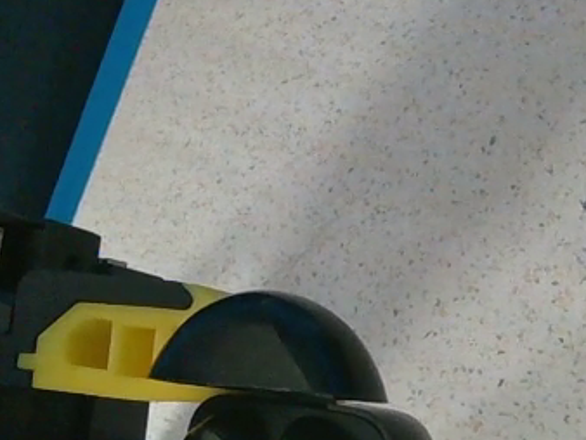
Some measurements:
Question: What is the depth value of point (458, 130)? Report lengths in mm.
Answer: about 372 mm

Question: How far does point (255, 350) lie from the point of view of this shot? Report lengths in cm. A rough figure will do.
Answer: about 11 cm

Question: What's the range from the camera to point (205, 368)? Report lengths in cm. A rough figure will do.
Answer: about 12 cm

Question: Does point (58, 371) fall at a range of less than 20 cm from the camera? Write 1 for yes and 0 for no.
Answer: 1

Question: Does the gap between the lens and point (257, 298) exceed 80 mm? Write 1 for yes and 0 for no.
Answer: 1

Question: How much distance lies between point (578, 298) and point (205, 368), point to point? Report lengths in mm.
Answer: about 237 mm

